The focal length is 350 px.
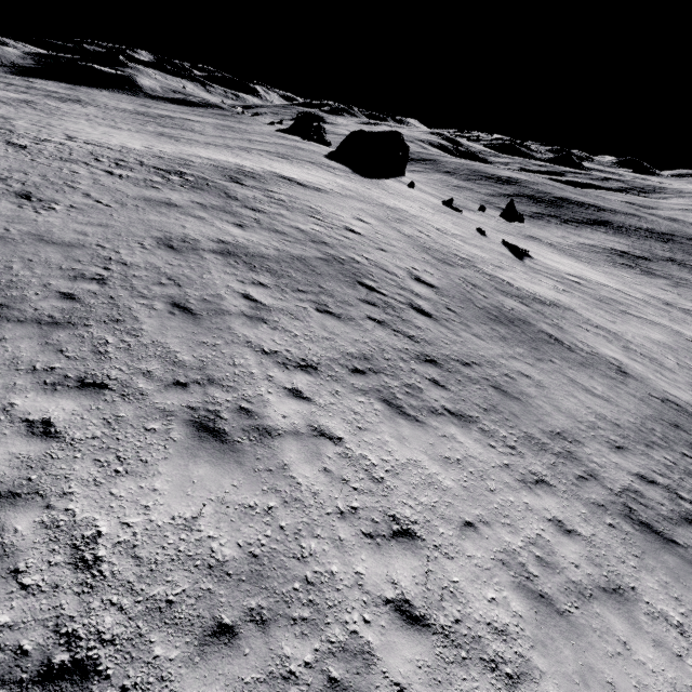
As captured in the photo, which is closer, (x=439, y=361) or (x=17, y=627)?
(x=17, y=627)

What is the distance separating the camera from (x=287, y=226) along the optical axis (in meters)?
16.6

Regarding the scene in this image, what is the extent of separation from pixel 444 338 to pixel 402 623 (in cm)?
884

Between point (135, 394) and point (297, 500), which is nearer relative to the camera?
point (297, 500)

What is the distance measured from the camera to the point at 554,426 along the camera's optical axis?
977 cm

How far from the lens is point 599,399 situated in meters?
12.0

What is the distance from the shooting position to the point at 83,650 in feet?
11.2

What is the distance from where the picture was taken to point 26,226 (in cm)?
1036

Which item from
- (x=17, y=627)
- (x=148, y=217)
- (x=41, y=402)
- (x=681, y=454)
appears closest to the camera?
(x=17, y=627)

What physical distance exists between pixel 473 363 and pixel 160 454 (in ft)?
29.9

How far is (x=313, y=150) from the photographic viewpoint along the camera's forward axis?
186 feet

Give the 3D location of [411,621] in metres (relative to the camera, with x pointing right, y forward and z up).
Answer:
(0.85, 4.49, -3.57)

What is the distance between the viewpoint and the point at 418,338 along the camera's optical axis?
11320 millimetres

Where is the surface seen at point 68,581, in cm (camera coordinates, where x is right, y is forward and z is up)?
(-303, 379, -257)

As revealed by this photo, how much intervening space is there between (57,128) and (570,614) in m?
43.4

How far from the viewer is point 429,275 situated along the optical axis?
16.7 metres

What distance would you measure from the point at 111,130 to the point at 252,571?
46.8 m

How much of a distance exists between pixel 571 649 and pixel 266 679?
4.35m

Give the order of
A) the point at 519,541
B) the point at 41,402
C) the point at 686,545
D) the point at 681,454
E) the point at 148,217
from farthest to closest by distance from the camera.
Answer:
1. the point at 148,217
2. the point at 681,454
3. the point at 686,545
4. the point at 519,541
5. the point at 41,402

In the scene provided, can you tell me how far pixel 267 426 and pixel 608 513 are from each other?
770 centimetres

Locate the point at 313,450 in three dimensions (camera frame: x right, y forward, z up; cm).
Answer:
(-59, 619, -187)

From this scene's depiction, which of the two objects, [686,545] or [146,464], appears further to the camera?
[686,545]

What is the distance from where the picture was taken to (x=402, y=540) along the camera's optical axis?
211 inches
